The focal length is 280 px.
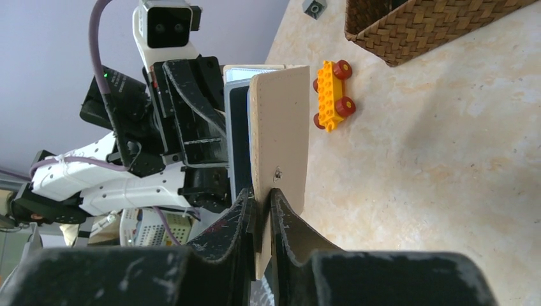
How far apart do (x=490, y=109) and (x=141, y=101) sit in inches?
13.67

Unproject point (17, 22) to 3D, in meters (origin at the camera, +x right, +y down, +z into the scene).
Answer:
(-0.516, -0.270, 0.557)

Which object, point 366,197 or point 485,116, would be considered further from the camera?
point 366,197

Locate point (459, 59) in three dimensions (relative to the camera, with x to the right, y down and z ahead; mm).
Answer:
(190, -96, 274)

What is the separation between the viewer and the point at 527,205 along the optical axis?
0.20m

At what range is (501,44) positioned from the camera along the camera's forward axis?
24.4cm

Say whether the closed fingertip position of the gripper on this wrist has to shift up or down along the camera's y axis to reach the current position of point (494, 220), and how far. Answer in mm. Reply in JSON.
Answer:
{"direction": "down", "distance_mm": 32}

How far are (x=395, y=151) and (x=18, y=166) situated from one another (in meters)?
0.85

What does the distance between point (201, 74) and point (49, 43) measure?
0.56m

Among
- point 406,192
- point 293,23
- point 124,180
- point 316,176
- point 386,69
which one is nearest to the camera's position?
point 406,192

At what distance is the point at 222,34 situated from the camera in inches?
27.55

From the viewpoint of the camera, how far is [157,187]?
486 mm

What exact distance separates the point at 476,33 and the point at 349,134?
0.578 ft

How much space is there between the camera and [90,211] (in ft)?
1.64

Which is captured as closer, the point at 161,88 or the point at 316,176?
the point at 161,88

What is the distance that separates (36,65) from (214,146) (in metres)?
0.61

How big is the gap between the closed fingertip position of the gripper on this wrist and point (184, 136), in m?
0.14

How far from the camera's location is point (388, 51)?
31.2 centimetres

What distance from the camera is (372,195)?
329mm

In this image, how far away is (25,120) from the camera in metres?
0.64

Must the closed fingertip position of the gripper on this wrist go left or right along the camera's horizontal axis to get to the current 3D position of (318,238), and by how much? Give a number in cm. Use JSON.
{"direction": "right", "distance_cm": 1.8}

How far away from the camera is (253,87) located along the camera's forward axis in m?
0.11

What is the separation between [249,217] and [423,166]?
0.805 feet

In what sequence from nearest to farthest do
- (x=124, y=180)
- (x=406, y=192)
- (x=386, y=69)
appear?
1. (x=406, y=192)
2. (x=386, y=69)
3. (x=124, y=180)

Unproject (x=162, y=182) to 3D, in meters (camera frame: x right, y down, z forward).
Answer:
(-0.192, 0.048, 0.488)

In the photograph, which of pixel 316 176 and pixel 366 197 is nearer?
pixel 366 197

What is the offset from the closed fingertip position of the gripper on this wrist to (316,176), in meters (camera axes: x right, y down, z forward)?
(0.074, 0.014, 0.280)
